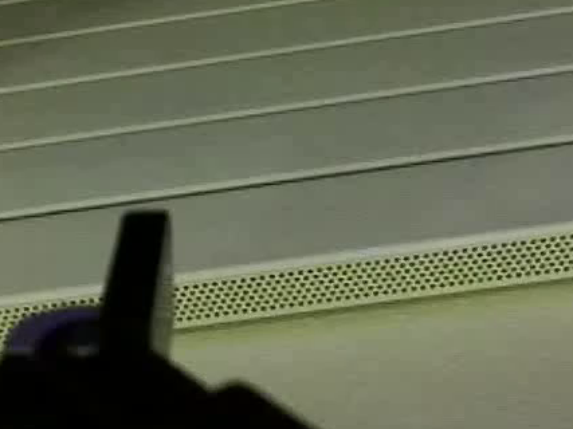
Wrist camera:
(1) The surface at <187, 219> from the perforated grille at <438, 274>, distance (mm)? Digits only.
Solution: 143
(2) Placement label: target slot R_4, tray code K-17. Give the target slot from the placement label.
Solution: The target slot is R_4.
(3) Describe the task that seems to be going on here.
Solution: The camera seems to be moving over a ridged panel, but no specific task is clear.
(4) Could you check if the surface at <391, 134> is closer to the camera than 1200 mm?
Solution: yep
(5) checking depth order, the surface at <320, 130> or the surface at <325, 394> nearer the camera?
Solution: surface at <325, 394>
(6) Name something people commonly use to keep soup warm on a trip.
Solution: A thermos flask
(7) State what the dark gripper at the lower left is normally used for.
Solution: It is normally used for grasping and holding objects.
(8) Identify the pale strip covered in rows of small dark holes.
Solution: It is a perforated grille.
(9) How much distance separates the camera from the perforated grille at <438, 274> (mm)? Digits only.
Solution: 520
